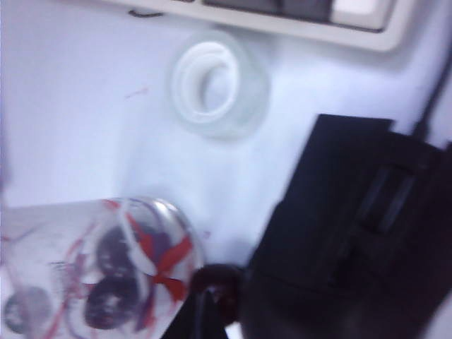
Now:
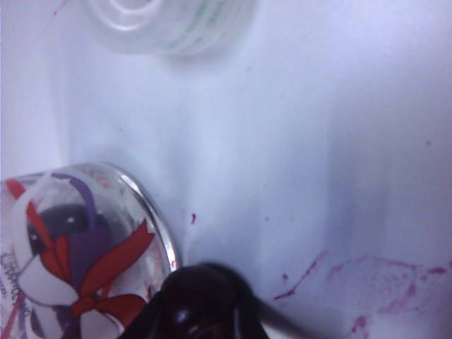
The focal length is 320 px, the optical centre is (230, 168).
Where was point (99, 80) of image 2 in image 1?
[156, 143]
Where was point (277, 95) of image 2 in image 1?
[279, 165]
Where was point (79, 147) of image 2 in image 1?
[125, 186]
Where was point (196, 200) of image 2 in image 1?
[220, 223]
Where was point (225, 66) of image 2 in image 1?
[251, 147]
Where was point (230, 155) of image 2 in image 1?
[248, 195]
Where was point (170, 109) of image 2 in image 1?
[210, 166]
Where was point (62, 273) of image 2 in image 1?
[150, 255]
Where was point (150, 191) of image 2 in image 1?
[184, 218]
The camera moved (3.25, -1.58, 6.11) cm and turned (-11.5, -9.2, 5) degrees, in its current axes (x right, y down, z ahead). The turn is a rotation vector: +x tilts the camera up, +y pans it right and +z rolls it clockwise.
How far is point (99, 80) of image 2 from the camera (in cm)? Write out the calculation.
Match in image 1: (156, 143)
Lens distortion: small
Corrected for the turn = (156, 143) rotated by (11.5, 9.2, -5) degrees = (202, 82)
Shift in x = 202 − 99 = 103 px
Pixels from centre = 202 − 230 = -28 px
Depth = (focal length × move right − pixels from centre × move ahead) ÷ shift = (320 × 3.25 − (-28) × 6.11) ÷ 103 = (1040 − (-171.08)) ÷ 103 = 1211.08 ÷ 103 = 11.8 cm
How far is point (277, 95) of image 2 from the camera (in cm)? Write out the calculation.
Match in image 1: (279, 165)
Lens distortion: small
Corrected for the turn = (279, 165) rotated by (11.5, 9.2, -5) degrees = (332, 91)
Shift in x = 332 − 277 = 55 px
Pixels from centre = 332 − 230 = 102 px
Depth = (focal length × move right − pixels from centre × move ahead) ÷ shift = (320 × 3.25 − 102 × 6.11) ÷ 55 = (1040 − 623.22) ÷ 55 = 416.78 ÷ 55 = 7.6 cm
